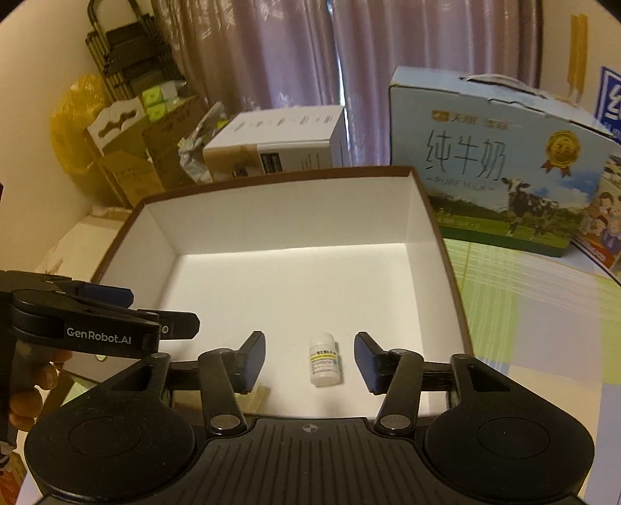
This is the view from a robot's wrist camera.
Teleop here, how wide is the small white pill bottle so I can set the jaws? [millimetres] around 28 millimeters
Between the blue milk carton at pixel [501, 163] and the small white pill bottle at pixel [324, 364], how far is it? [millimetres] around 282 millimeters
